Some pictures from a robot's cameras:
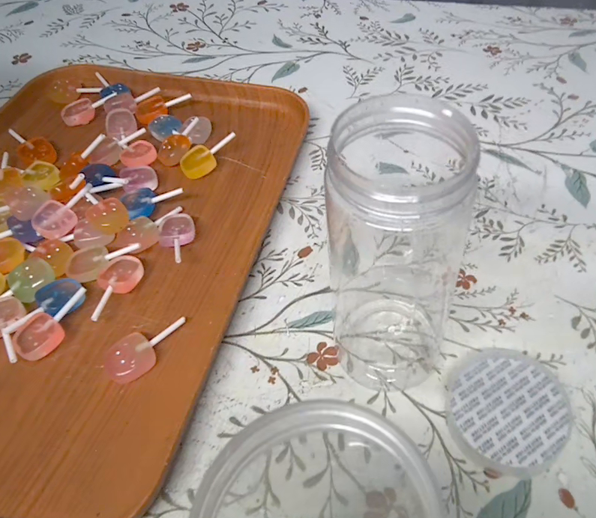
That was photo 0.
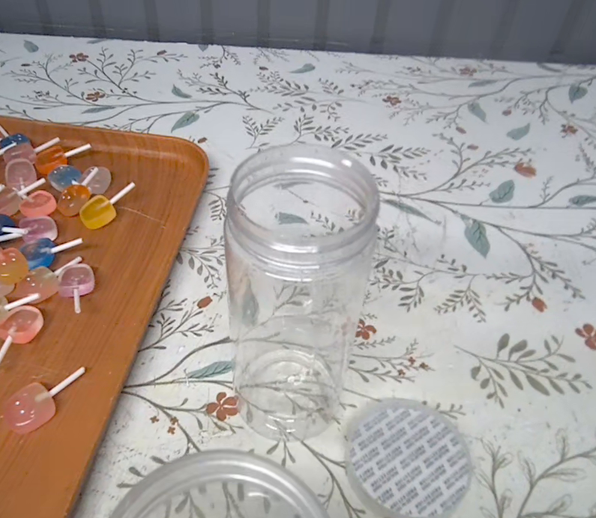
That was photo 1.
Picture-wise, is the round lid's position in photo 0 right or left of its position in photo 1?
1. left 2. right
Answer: 2. right
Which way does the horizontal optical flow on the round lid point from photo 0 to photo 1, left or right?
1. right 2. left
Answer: 2. left
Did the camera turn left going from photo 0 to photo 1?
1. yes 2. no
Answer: 2. no
